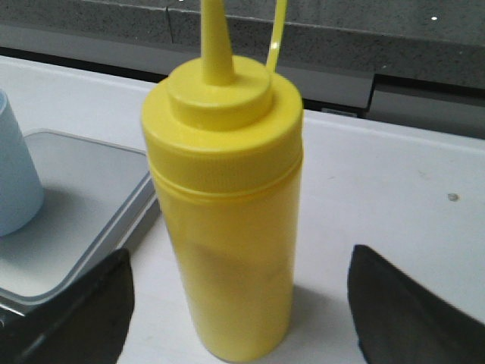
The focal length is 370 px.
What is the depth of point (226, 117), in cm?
12.0
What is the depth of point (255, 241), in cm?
14.7
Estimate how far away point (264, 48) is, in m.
0.384
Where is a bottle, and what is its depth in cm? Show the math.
Position in the image: (227, 212)
Opposite edges: (153, 181), (301, 181)
Size in pixels = 301 - 153 = 148 px
Real size ≈ 5.7 cm
Depth = focal length × real size / size in pixels = 370 × 5.7 / 148 = 14.2 cm
